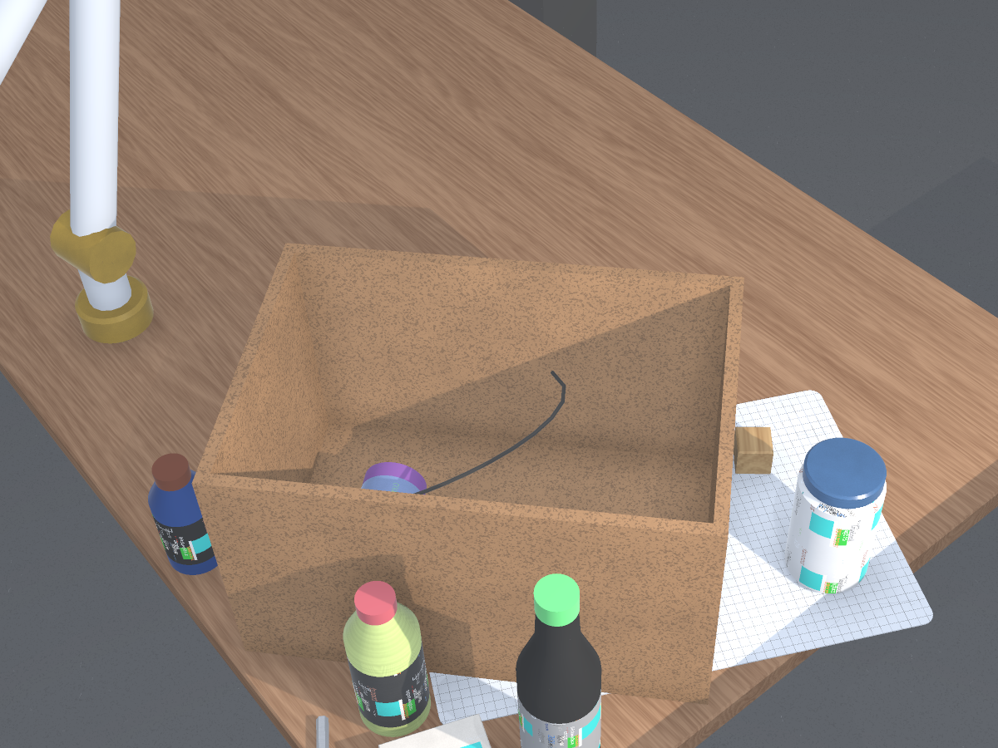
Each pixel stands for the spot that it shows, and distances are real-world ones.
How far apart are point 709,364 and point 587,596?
0.261 meters

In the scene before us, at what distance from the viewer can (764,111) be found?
2661 millimetres

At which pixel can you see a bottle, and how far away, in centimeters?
[558, 673], 96.3 centimeters

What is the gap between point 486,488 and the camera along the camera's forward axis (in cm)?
128.1

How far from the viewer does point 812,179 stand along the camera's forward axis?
8.272ft

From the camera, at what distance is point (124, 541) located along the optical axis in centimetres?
203.6

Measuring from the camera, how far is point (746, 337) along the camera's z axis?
55.22 inches

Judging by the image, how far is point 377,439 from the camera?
1.327 m

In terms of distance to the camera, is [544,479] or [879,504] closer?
[879,504]

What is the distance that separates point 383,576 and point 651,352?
0.307m

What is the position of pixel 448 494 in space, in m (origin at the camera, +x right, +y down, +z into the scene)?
(-0.045, 0.109, 1.278)

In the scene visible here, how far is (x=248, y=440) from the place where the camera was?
1.105m

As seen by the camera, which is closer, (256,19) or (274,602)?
(274,602)

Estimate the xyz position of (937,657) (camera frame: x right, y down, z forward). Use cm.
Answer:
(56.9, 36.8, 184.8)

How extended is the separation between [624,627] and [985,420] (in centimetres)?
46.0

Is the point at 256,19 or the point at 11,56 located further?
the point at 256,19

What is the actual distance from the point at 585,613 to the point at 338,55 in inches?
37.38

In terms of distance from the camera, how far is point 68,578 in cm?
199.6
